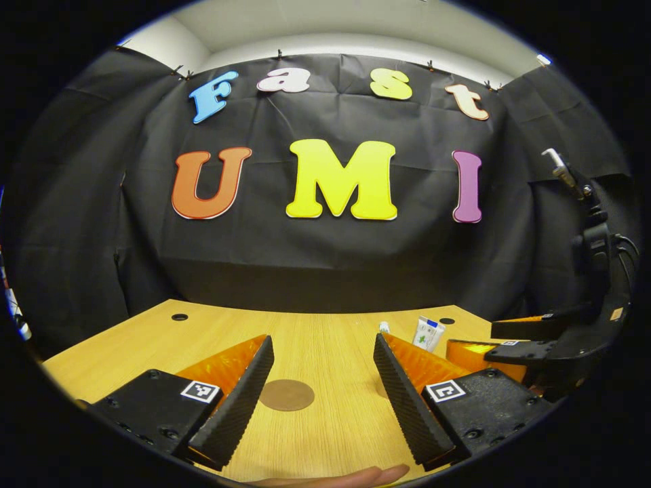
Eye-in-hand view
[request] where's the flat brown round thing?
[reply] it's on the table, between the two gripper jaws.
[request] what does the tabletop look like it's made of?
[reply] it looks like light-colored wood or a wood-look laminate.
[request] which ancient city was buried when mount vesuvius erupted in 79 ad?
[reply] pompeii (herculaneum was buried too)
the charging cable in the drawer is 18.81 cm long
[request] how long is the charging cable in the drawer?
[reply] 18.81 cm
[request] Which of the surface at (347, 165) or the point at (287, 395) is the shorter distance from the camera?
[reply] Looks like the point at (287, 395).
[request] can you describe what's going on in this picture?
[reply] a fisheye view shows a two-jawed gripper over a light wooden table, with another robot arm or gripper off to the right. black fabric hangs behind the table with big colorful letters on it. a few small items sit on the table and part of a hand shows at the bottom edge.
